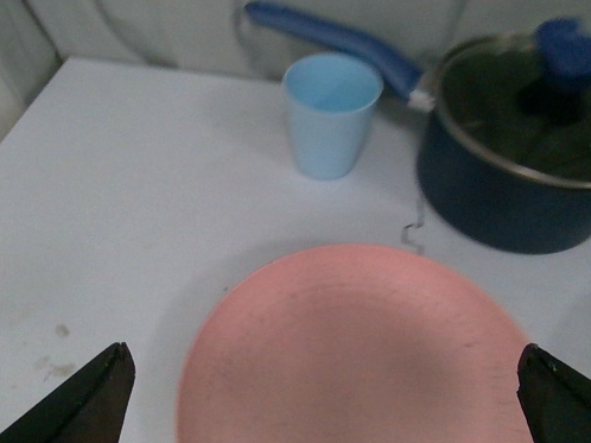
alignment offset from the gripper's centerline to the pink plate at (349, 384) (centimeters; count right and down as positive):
(+4, +16)
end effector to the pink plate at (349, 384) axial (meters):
0.15
